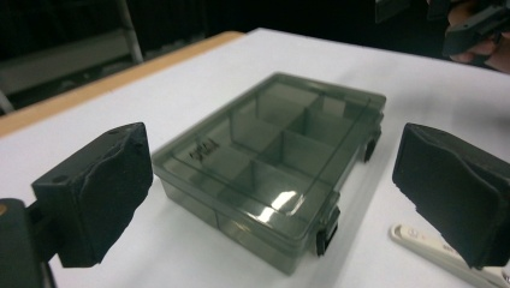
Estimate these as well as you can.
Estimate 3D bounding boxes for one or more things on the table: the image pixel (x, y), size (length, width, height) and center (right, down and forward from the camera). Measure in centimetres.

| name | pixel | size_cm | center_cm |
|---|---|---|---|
| translucent green plastic box | [262, 171] | [19.2, 14.0, 5.1] | [2.7, 0.3, 24.4] |

